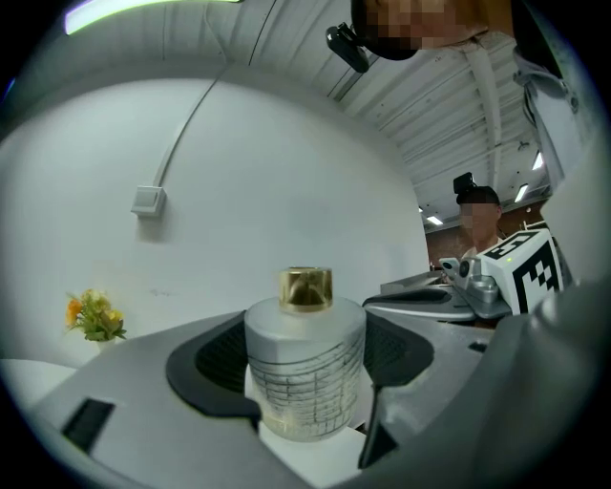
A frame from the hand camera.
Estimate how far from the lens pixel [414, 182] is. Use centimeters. I'd say 229.5 centimeters.
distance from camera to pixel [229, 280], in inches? Close to 15.9 inches.
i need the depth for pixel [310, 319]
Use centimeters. 6.9 centimeters from the camera.
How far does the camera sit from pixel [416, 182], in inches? 90.0 inches from the camera.
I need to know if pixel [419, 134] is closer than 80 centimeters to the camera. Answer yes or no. No
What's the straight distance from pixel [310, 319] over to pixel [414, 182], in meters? Looks like 3.311 meters.
